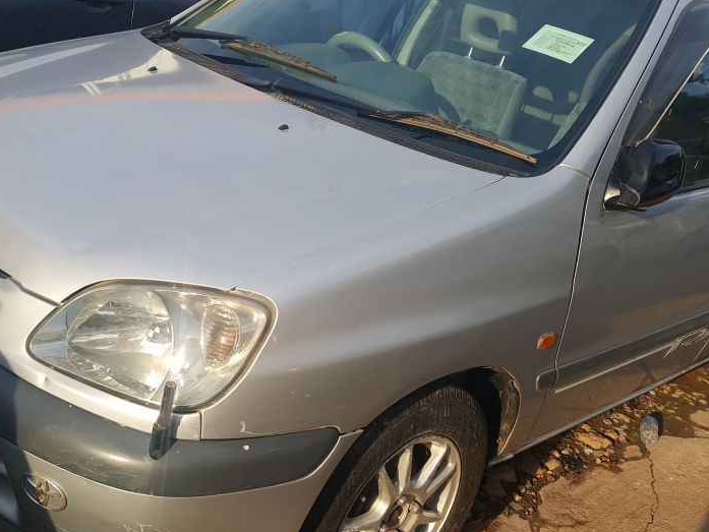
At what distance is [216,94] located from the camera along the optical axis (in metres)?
2.86

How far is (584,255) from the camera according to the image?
2.67m

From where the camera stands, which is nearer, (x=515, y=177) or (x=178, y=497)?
(x=178, y=497)

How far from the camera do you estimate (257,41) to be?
10.8 feet

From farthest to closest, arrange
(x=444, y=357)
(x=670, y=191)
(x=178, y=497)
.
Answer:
(x=670, y=191)
(x=444, y=357)
(x=178, y=497)

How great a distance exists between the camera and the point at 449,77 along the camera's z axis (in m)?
3.06

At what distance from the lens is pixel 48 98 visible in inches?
109

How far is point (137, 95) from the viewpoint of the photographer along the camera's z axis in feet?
9.24

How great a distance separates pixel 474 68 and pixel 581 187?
627 mm

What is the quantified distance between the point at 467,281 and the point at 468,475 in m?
0.69

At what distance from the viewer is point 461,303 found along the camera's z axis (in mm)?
2340

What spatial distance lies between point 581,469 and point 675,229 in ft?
3.59

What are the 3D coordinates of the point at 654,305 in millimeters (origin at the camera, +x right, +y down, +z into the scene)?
(962, 127, 3060)

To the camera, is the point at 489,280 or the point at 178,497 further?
the point at 489,280

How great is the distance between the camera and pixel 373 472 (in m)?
2.33

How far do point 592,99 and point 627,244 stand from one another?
0.44 metres

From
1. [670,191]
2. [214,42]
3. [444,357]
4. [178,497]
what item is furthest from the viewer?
[214,42]

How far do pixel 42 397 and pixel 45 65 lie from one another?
4.69ft

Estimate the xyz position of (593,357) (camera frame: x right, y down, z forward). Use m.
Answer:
(0.73, 0.28, 2.93)

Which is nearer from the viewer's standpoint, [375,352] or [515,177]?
[375,352]

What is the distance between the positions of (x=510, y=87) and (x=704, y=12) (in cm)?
71

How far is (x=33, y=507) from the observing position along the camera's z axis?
208 cm

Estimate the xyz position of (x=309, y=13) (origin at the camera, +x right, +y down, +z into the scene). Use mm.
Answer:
(-159, -900, 3420)
